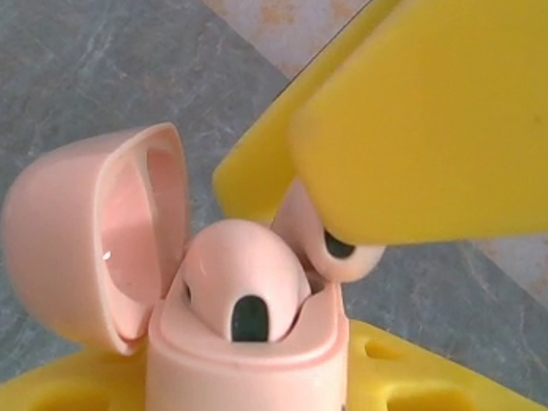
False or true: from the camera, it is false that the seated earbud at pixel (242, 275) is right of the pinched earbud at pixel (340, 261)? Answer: true
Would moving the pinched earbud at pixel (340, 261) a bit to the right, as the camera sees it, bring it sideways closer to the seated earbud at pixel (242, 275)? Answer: no
